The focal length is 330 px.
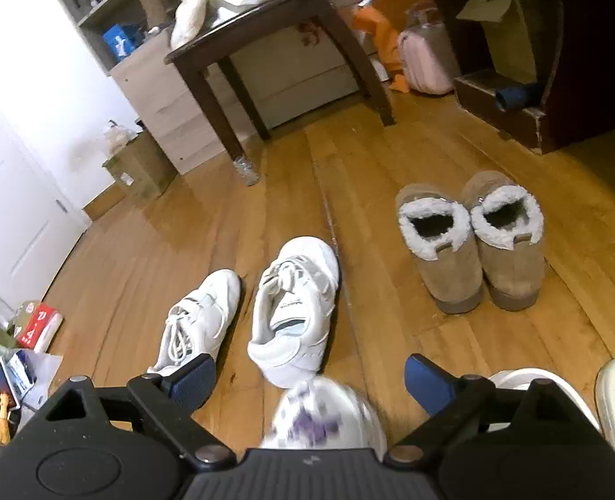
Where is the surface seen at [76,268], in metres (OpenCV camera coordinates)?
(-1.076, 0.063, 1.275)

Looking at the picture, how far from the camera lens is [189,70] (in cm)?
69.7

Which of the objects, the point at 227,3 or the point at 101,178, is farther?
the point at 101,178

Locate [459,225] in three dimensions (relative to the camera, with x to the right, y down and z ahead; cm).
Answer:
(17.1, -3.0, 34.6)

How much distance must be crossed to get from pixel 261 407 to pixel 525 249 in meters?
0.361

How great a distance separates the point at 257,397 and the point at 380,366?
164 mm

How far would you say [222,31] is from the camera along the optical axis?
0.648m

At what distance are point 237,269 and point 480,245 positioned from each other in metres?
0.443

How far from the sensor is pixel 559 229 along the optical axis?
369 mm

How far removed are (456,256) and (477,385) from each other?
274 mm

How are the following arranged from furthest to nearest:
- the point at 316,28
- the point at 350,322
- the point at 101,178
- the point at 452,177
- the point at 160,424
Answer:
the point at 101,178 → the point at 316,28 → the point at 452,177 → the point at 350,322 → the point at 160,424

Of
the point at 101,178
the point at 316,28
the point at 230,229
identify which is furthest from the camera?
the point at 101,178

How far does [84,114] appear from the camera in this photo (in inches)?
54.54

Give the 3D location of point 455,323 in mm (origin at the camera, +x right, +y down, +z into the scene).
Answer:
(173, 84, 354)

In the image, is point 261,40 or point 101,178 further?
point 101,178

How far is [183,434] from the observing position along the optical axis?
0.058 metres

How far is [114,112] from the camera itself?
1.411 meters

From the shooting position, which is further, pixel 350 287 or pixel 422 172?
pixel 422 172

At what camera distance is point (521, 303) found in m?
0.313

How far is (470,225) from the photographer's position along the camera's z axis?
0.349m

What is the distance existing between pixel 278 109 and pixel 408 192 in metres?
0.851

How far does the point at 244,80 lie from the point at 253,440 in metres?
1.121

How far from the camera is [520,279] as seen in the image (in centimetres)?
30.0
